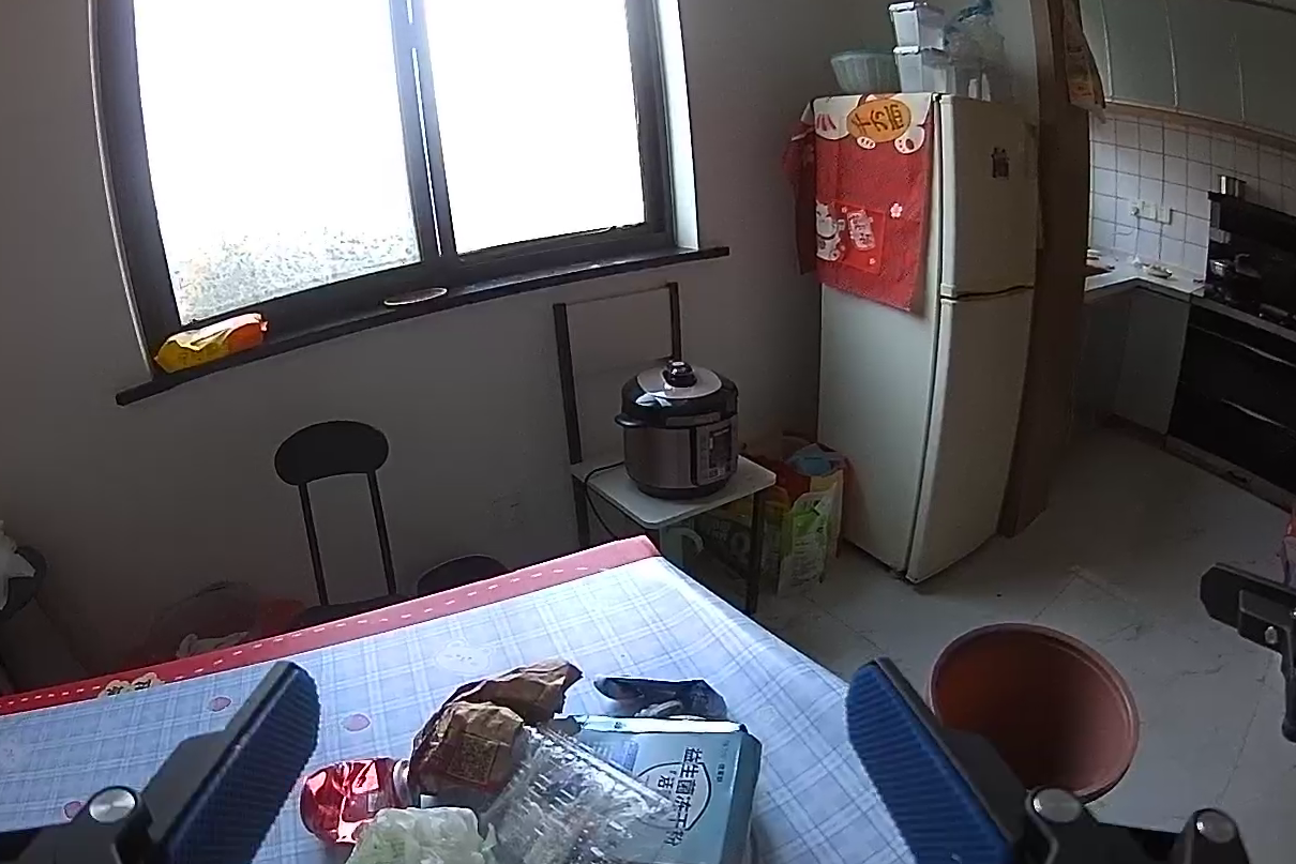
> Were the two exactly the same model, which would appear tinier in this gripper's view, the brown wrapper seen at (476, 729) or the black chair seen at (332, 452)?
the black chair
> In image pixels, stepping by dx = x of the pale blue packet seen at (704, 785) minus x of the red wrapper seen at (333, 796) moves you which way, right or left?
right
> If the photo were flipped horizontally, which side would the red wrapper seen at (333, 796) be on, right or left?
right
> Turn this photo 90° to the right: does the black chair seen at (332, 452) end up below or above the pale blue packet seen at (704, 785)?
above
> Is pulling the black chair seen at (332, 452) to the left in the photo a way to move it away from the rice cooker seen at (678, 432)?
yes
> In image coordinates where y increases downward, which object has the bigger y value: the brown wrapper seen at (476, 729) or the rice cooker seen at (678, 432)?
the brown wrapper
